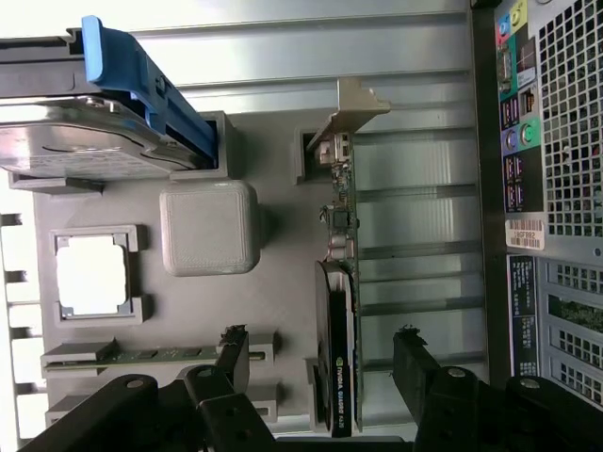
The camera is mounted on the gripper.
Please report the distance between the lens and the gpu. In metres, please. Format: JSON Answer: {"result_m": 0.180}
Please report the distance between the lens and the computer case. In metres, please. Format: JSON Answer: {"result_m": 0.200}
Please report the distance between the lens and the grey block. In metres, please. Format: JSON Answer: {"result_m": 0.112}
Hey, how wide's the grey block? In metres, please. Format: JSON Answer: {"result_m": 0.030}
